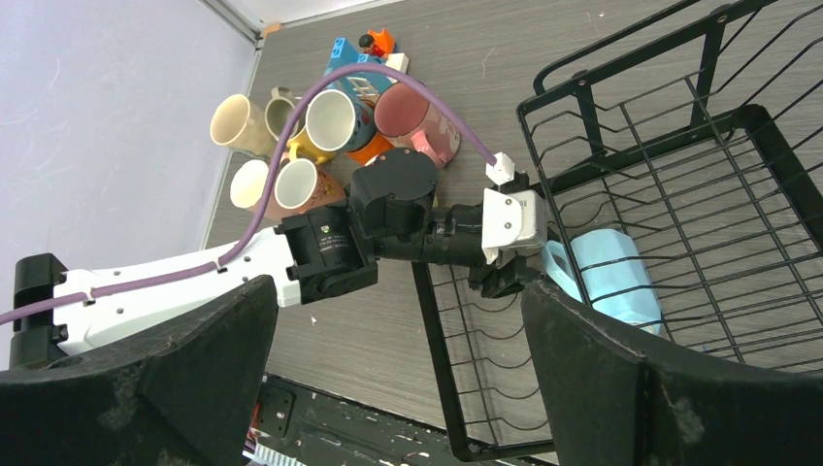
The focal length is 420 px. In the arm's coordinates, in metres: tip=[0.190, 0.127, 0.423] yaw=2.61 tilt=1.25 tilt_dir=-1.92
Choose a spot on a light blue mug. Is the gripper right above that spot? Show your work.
Light blue mug: at (601, 247)
Spot straight below the gripper: (560, 352)
Offset right in the image ≈ 0.061 m
Offset up in the image ≈ 0.099 m
Image right, in the arm's axes = (cos(yaw), sin(yaw)) = (cos(2.61), sin(2.61)) = (-0.862, 0.507)
Image up, in the arm's axes = (-sin(yaw), cos(yaw)) = (-0.507, -0.862)
Move = offset right × image right + offset up × image up = 0.061 × (-0.862, 0.507) + 0.099 × (-0.507, -0.862) = (-0.103, -0.054) m
Target = tip + move = (0.190, 0.127) + (-0.103, -0.054) = (0.087, 0.073) m
Length of the move = √((-0.103)² + (-0.054)²) = 0.116 m
Lined up (within 0.02 m)? 0.116 ≥ 0.02, so no
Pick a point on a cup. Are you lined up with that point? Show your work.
Cup: at (412, 123)
Spot straight below the gripper: (560, 352)
Offset right in the image ≈ -0.137 m
Offset up in the image ≈ 0.287 m
Image right, in the arm's axes = (cos(yaw), sin(yaw)) = (cos(2.61), sin(2.61)) = (-0.862, 0.507)
Image up, in the arm's axes = (-sin(yaw), cos(yaw)) = (-0.507, -0.862)
Move = offset right × image right + offset up × image up = -0.137 × (-0.862, 0.507) + 0.287 × (-0.507, -0.862) = (-0.027, -0.317) m
Target = tip + move = (0.190, 0.127) + (-0.027, -0.317) = (0.163, -0.190) m
Length of the move = √((-0.027)² + (-0.317)²) = 0.318 m
Lined up (within 0.02 m)? 0.318 ≥ 0.02, so no
